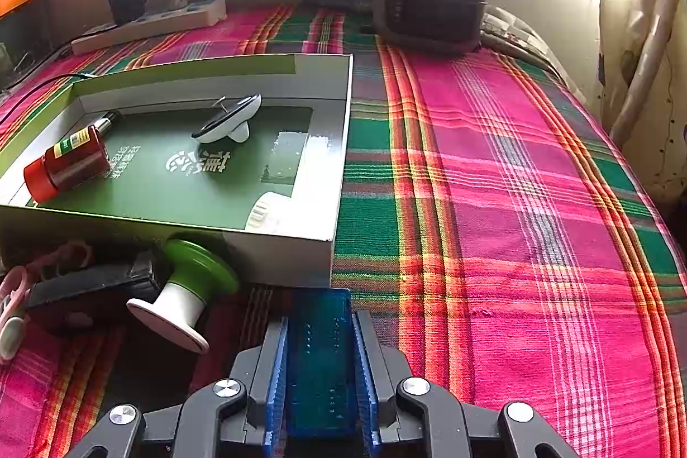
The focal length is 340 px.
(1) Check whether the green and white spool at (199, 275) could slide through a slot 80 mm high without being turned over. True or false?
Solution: True.
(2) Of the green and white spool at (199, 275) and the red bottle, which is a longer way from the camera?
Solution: The red bottle.
